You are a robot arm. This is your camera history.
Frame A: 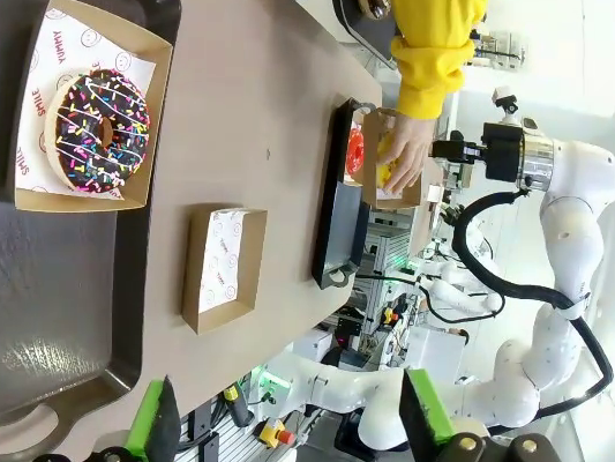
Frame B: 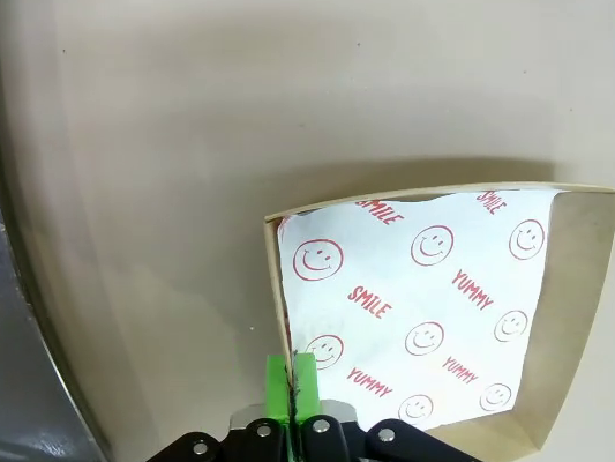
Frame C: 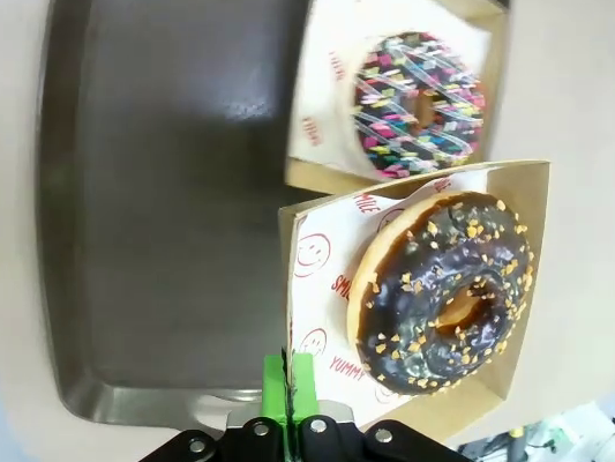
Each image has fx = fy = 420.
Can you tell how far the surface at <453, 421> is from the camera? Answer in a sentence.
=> Judging by eye, the surface at <453, 421> is 19.7 cm from the camera.
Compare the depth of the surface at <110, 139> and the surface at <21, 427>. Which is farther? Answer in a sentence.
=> In terms of distance to the camera, between the surface at <110, 139> and the surface at <21, 427> the larger belongs to the surface at <21, 427>.
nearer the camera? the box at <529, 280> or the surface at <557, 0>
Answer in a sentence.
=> Looking at the box at <529, 280> and the surface at <557, 0>, the camera sits closer to the box at <529, 280>.
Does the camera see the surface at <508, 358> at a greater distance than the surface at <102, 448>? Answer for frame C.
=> No.
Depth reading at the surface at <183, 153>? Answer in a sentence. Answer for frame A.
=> Seen from the camera, the surface at <183, 153> lies at a depth of 42.4 cm.
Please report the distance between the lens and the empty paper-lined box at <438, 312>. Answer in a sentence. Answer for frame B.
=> Relative to the camera, the empty paper-lined box at <438, 312> sits at a depth of 16.8 cm.
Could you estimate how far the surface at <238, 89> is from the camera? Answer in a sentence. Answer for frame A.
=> The distance between the lens and the surface at <238, 89> is 48.8 cm.
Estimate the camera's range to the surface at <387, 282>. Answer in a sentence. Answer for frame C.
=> The distance between the lens and the surface at <387, 282> is 14.1 cm.
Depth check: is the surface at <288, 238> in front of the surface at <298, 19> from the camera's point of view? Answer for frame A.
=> No.
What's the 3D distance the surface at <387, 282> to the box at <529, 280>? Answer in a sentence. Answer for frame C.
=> The estimated distance from the box at <529, 280> to the surface at <387, 282> is 7.6 cm.
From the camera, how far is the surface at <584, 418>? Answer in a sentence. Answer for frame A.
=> Measured from the camera, the surface at <584, 418> is 278.8 cm away.
